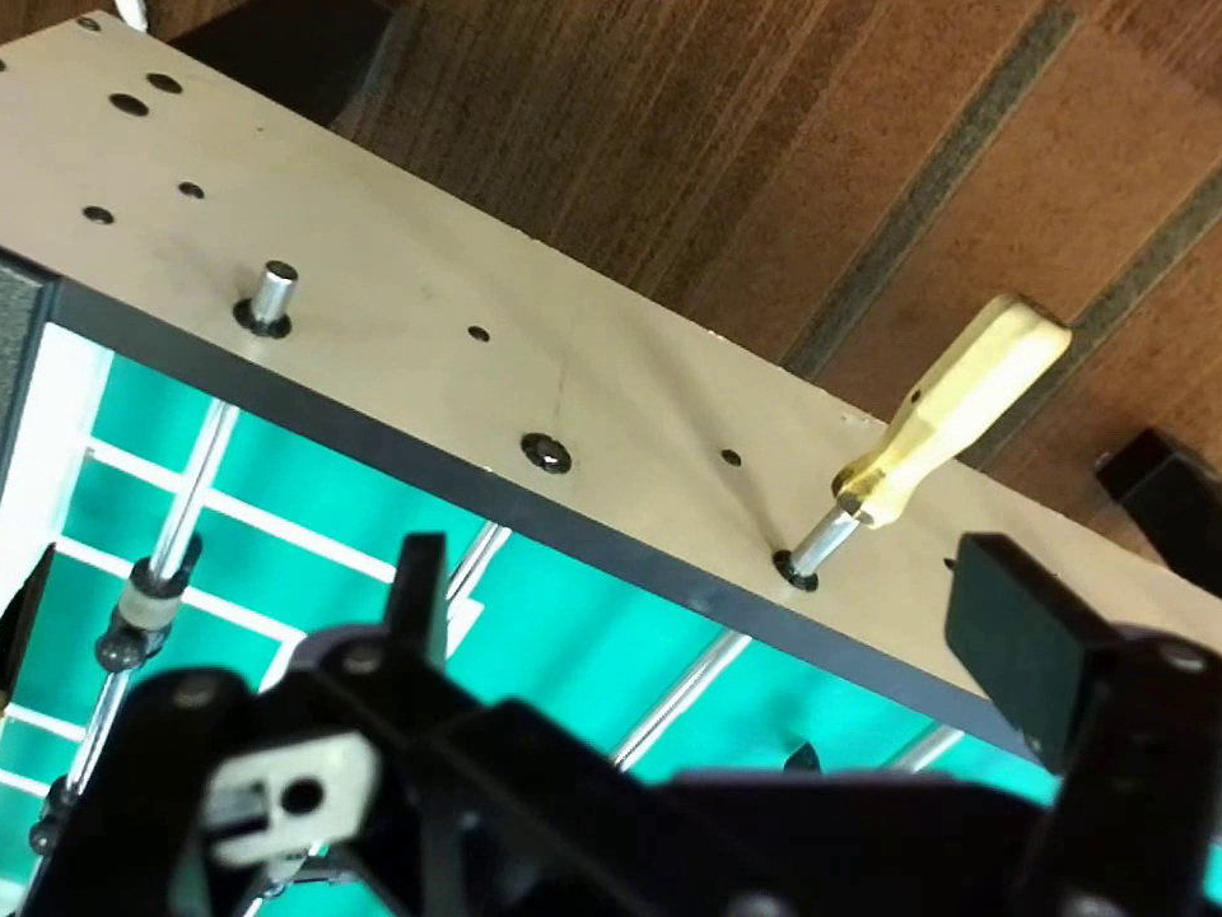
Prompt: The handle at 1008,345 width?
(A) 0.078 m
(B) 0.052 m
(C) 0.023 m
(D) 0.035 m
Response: (D) 0.035 m

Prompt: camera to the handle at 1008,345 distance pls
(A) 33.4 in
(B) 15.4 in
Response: (B) 15.4 in

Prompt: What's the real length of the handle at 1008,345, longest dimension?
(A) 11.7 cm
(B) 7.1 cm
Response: (A) 11.7 cm

